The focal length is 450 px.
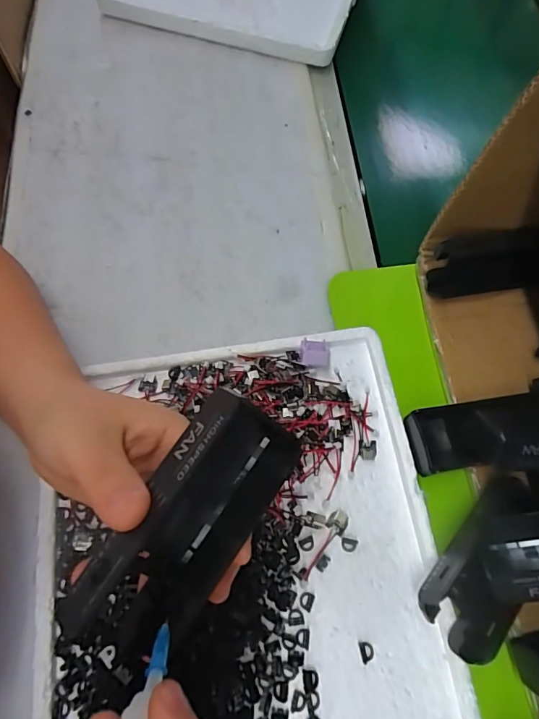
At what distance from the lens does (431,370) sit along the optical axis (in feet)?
1.19

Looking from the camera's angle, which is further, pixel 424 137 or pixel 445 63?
pixel 424 137

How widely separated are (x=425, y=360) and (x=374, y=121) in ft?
5.04

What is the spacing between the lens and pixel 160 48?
48.5cm

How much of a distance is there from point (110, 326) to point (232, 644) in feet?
0.80

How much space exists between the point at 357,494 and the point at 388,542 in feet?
0.12

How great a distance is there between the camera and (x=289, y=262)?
39.9 cm

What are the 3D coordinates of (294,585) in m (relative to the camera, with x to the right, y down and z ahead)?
(0.016, 0.143, 0.294)

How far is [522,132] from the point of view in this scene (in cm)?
26.8

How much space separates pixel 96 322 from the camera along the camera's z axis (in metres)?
0.37

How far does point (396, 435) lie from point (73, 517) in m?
0.23

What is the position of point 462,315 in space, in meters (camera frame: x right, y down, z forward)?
(0.164, -0.038, 0.377)

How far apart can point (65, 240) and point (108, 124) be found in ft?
0.46

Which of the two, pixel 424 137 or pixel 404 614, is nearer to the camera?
pixel 404 614

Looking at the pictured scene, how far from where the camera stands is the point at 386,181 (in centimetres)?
175.7

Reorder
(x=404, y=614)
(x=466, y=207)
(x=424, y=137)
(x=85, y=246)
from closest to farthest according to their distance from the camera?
(x=404, y=614) < (x=466, y=207) < (x=85, y=246) < (x=424, y=137)

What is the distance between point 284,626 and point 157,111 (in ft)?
1.53

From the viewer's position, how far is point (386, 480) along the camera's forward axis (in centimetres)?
31.8

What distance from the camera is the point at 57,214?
15.71 inches

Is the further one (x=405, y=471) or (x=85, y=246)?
(x=85, y=246)

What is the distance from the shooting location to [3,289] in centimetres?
30.9

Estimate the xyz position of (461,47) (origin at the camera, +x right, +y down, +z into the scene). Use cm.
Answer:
(52.4, -85.1, 116.6)

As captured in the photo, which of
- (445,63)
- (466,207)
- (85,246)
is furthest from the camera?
(445,63)
